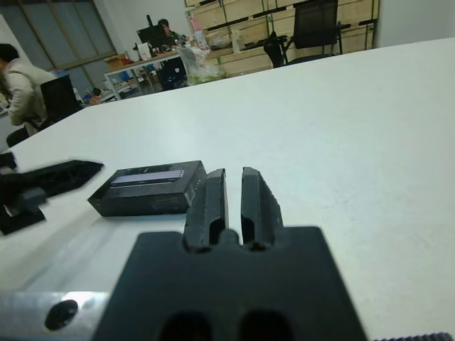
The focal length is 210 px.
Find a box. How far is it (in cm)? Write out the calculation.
Position in the image: (142, 199)
Opposite edges: (88, 198), (197, 186)
Apparent size = sqrt((197 - 88)^2 + (198 - 186)^2) = 110 px
Real size ≈ 11.4 cm
Distance = focal length * real size / apparent size = 210 * 11.4 / 110 = 21.8 cm
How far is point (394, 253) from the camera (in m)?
0.128
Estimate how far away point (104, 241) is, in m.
0.196
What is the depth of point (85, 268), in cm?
17.4
